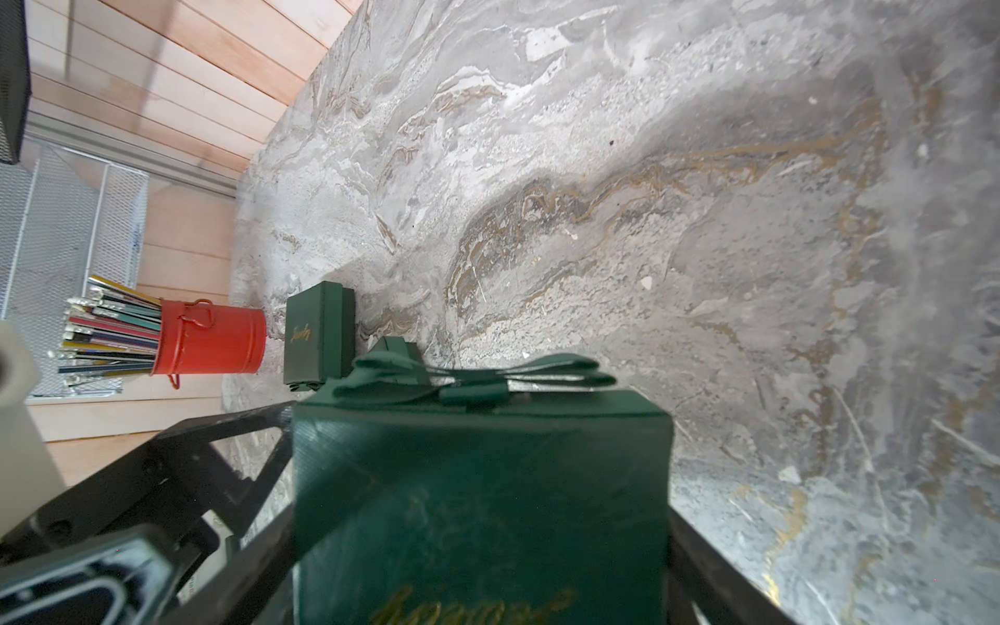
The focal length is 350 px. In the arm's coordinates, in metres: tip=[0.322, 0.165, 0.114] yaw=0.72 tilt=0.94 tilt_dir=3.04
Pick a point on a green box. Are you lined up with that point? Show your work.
Green box: pixel (321, 309)
Where the gripper would land, going straight down: (627, 449)
Gap right in the picture ≈ -0.251 m
Gap up in the picture ≈ 0.085 m
Picture right, in the arm's axes = (cos(yaw), sin(yaw)) = (cos(0.72), sin(0.72)) = (0.752, 0.659)
Picture up, in the arm's axes = (-sin(yaw), cos(yaw)) = (-0.659, 0.752)
Move = gap right * picture right + gap up * picture up = -0.251 * (0.752, 0.659) + 0.085 * (-0.659, 0.752) = (-0.245, -0.101) m
Target = tip + move = (0.322, 0.165) + (-0.245, -0.101) = (0.077, 0.064) m
Distance to move = sqrt((-0.245)^2 + (-0.101)^2) = 0.265 m
Lined up (within 0.02 m)? 0.265 >= 0.02, so no
